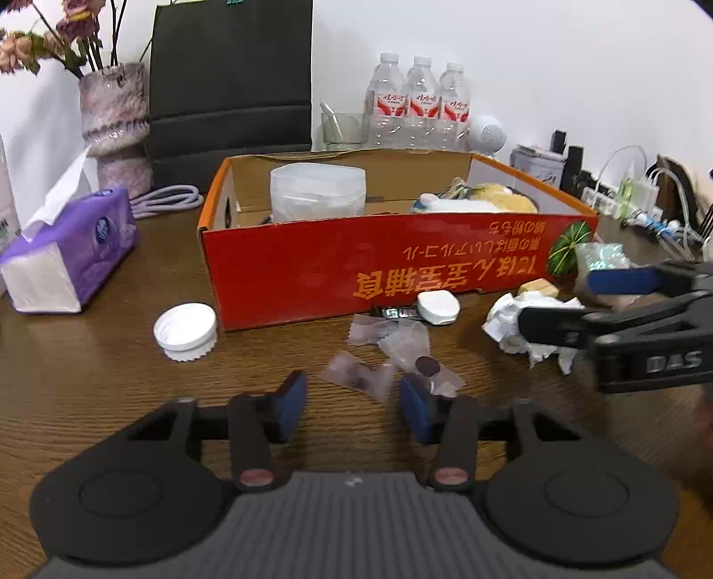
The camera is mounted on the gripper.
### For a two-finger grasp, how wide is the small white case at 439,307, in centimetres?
3.0 centimetres.

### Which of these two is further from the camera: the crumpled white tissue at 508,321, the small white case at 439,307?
The small white case.

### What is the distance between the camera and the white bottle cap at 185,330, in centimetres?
18.3 centimetres.

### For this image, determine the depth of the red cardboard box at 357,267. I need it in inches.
8.1 inches.

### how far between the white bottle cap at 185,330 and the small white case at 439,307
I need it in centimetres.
16.3 centimetres.

